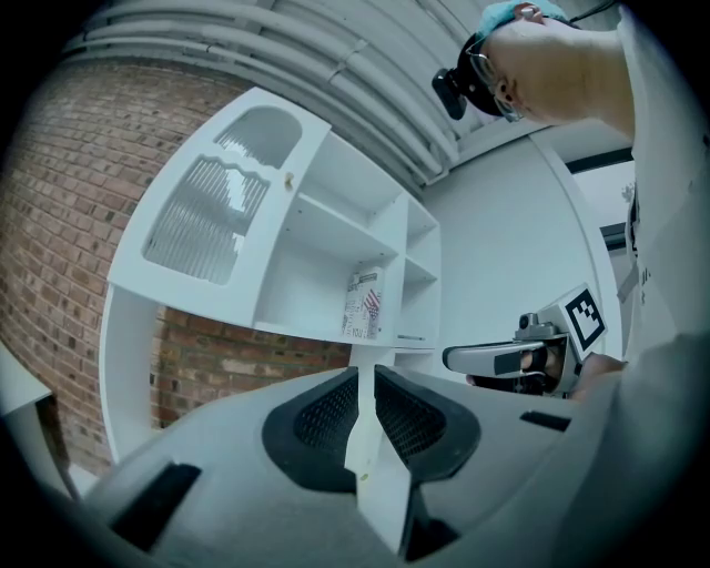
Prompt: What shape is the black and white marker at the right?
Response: The marker is square.

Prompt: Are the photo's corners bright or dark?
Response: The corners are dark, as in a fisheye image.

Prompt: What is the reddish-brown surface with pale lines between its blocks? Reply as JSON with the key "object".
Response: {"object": "brick wall"}

Prompt: How far away does the box seen at (363, 302) sit from the point where this was shot?
Response: 594 mm

Prompt: Is it the point at (509, 242) or the point at (295, 148) that's farther from the camera?
Response: The point at (509, 242)

